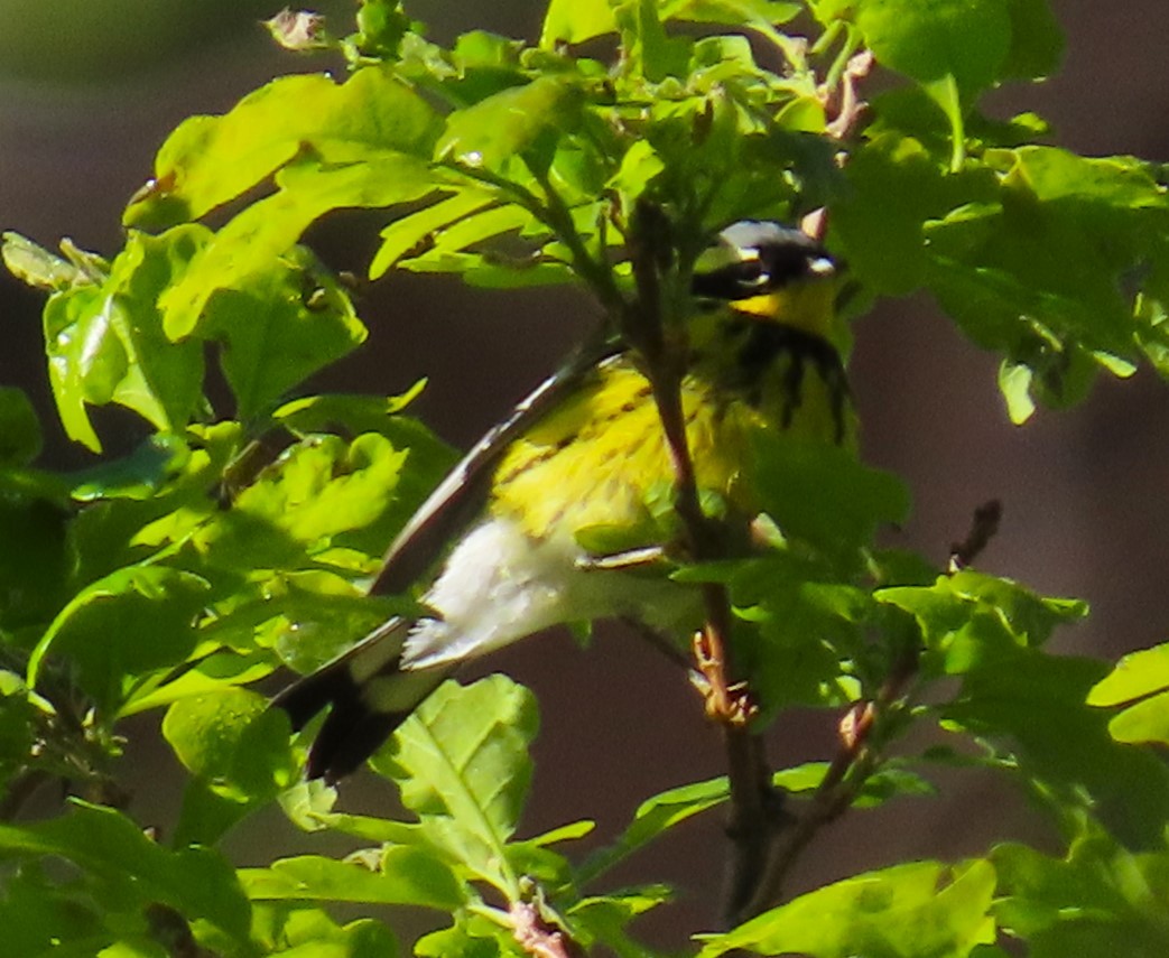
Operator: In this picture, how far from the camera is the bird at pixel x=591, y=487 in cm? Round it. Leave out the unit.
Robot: 51
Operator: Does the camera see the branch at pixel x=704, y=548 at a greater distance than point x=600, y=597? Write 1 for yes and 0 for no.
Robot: 0
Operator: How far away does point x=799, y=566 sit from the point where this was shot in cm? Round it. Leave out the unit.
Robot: 37
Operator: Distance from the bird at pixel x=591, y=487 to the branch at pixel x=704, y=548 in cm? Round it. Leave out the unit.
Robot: 11
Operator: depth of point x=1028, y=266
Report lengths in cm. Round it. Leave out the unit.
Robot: 38
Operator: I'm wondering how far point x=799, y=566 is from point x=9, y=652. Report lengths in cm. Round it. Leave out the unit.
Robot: 10
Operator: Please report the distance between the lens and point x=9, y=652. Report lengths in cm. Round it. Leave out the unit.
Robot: 39
